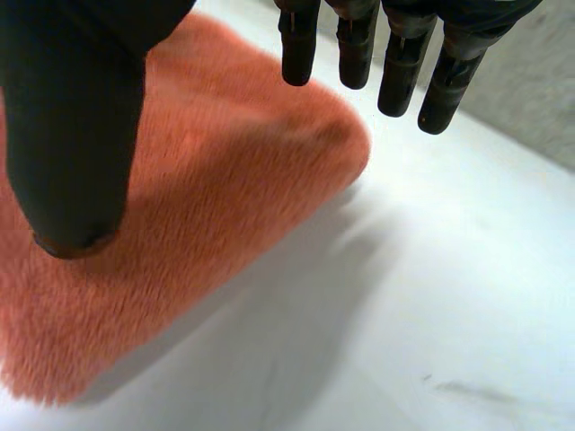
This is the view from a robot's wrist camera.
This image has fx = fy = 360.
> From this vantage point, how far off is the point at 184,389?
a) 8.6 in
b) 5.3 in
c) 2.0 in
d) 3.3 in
b) 5.3 in
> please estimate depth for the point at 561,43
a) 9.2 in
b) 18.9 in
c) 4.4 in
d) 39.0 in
b) 18.9 in
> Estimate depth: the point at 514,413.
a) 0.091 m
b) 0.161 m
b) 0.161 m
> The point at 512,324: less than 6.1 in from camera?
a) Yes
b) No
b) No
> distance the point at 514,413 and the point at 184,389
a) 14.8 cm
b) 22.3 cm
a) 14.8 cm
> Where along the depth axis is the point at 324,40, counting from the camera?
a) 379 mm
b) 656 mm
b) 656 mm
